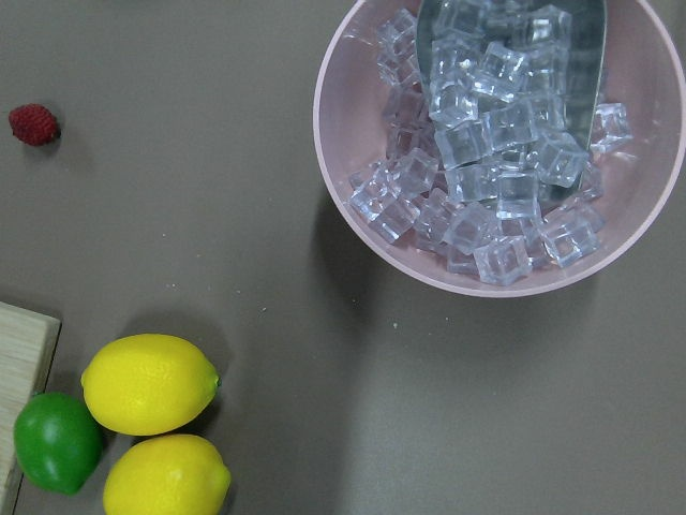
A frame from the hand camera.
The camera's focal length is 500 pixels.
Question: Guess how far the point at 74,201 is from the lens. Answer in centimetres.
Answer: 39.4 centimetres

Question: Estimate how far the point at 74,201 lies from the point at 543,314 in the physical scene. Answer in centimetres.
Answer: 36.9 centimetres

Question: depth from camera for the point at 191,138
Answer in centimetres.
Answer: 38.7 centimetres

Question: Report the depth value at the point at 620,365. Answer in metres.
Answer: 0.346 metres

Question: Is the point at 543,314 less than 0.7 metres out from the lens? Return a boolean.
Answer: true

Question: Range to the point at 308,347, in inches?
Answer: 14.5 inches

